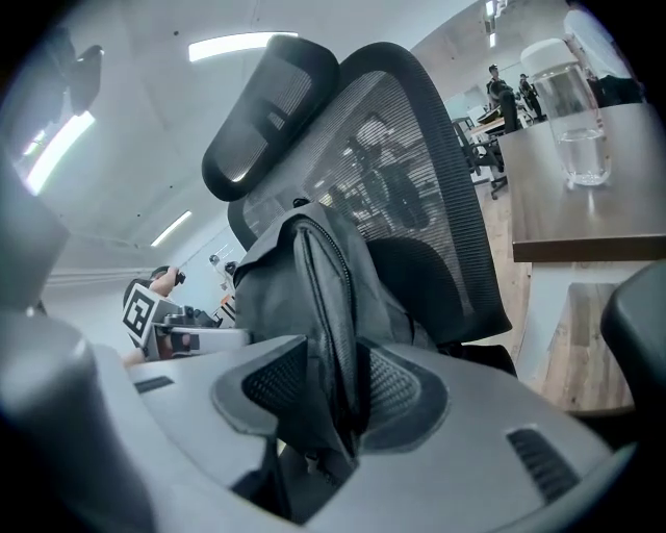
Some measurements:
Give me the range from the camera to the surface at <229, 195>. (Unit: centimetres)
Around 31.6 cm
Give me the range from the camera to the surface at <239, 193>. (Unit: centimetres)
Around 32.2 cm
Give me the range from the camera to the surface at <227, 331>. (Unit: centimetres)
Around 16.3 cm
